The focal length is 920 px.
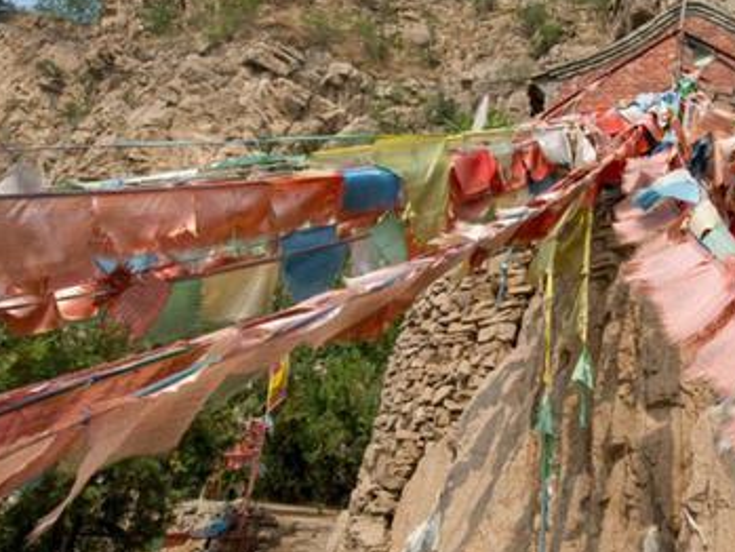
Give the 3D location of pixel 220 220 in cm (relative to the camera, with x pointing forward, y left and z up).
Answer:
(381, 60, 23)

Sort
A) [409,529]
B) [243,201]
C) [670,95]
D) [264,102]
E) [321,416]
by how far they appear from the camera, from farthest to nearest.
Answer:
[264,102], [321,416], [409,529], [670,95], [243,201]

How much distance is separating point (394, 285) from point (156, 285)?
3.53 feet

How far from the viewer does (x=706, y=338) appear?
2.95m

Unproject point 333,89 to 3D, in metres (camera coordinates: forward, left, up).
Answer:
(30.03, 1.06, 6.01)

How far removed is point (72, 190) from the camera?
349 centimetres

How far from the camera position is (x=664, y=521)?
437 centimetres

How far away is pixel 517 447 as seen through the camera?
5856 mm

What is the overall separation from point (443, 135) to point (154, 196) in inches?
57.8

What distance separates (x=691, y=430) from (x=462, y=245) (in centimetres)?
161

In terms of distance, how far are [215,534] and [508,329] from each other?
30.2 ft

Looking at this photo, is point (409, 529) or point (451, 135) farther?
point (409, 529)

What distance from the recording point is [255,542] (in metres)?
16.2

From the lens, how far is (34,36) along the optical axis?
3964cm

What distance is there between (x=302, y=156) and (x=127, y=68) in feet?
101

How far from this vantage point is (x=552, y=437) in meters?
5.00

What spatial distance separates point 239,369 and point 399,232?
164 cm

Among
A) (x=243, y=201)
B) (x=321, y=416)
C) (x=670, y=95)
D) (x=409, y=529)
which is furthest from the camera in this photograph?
(x=321, y=416)

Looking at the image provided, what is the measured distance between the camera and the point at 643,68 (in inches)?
324

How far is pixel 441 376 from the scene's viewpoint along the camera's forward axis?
833 centimetres

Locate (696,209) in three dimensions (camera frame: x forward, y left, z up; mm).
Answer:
(3716, -1348, 273)

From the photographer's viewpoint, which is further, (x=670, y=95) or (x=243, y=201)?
(x=670, y=95)

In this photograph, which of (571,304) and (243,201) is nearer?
(243,201)
